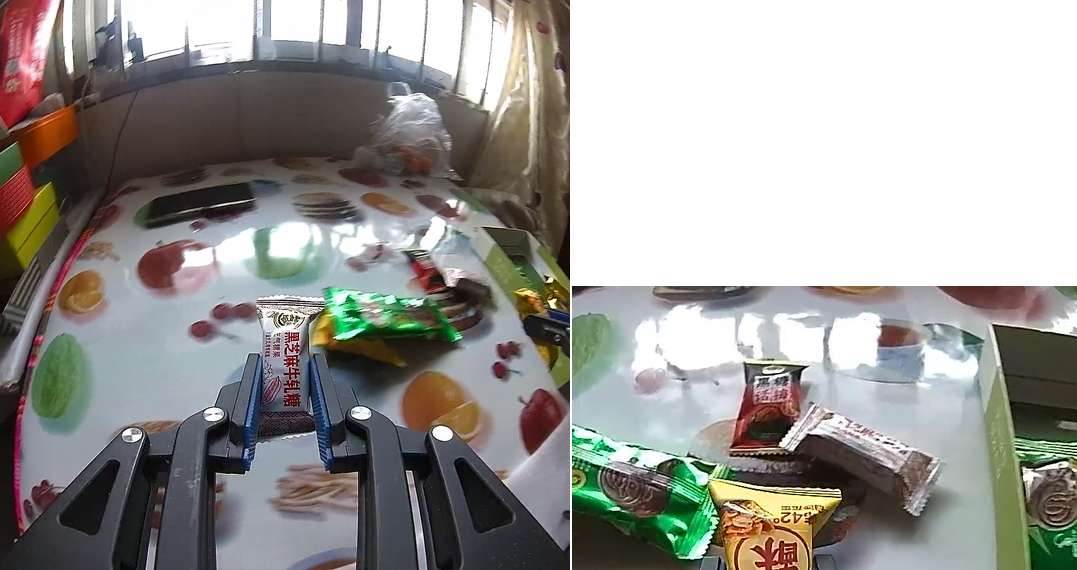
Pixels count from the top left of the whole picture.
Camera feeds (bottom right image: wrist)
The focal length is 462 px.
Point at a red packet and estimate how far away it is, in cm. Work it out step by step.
Position in the image: (769, 412)
Edge pixels: (740, 404), (800, 413)
Size in pixels = √((800 − 740)² + (413 − 404)²) = 61 px
Actual size ≈ 3.3 cm
Depth = focal length × actual size ÷ size in pixels = 462 × 3.3 ÷ 61 = 25.0 cm
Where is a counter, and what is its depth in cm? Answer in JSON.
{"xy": [687, 332], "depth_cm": 31.6}
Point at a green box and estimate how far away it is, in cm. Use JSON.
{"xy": [1002, 466], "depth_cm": 18.7}
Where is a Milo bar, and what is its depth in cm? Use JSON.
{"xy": [1067, 541], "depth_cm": 15.9}
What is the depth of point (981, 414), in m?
0.236
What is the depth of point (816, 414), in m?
0.234
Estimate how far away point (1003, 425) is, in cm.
19.2
